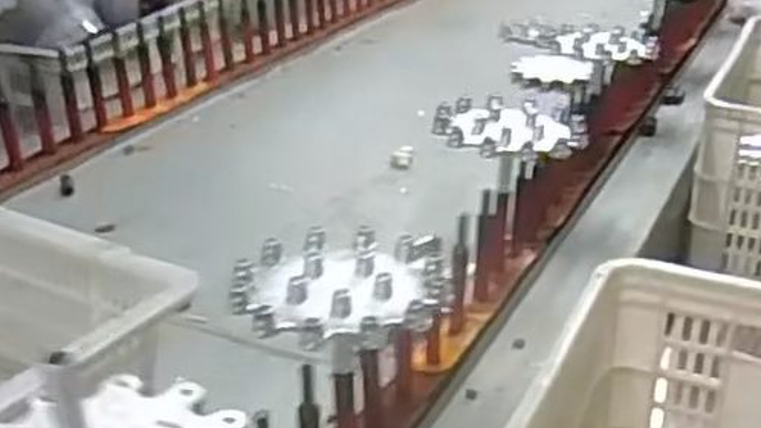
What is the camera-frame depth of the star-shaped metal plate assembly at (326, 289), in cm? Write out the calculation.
Edge pixels: (228, 295), (450, 288)
Real span across the view: about 16.0 cm
Apparent span = sqrt((450 - 228)^2 + (295 - 288)^2) = 222 px
Focal length: about 960 px
Depth = focal length * real span / apparent span = 960 * 16.0 / 222 = 69.2 cm
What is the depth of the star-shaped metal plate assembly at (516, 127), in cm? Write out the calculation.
Edge pixels: (430, 128), (582, 132)
Real span across the view: about 15.1 cm
Apparent span = sqrt((582 - 430)^2 + (132 - 128)^2) = 152 px
Depth = focal length * real span / apparent span = 960 * 15.1 / 152 = 95.4 cm
